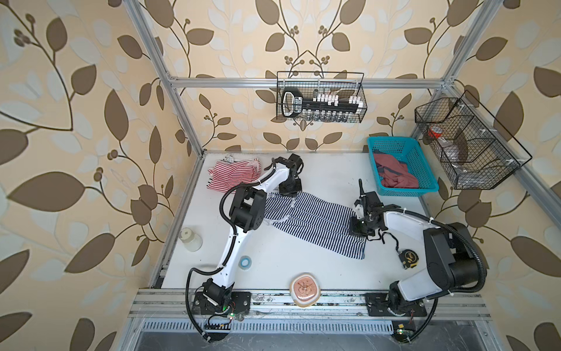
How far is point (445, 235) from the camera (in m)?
0.507
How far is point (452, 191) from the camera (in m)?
0.920
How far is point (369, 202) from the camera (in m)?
0.764
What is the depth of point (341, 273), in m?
0.826
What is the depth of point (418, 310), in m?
0.742
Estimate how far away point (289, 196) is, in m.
0.953
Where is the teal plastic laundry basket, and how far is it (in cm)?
(402, 168), 113.3 cm
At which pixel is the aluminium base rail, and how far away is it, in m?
(336, 313), 0.746 m
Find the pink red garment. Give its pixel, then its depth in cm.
(390, 179), 105.8 cm
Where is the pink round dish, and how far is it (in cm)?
(305, 290), 76.1 cm
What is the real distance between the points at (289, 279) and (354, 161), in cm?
70.3
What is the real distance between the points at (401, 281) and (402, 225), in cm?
19.4
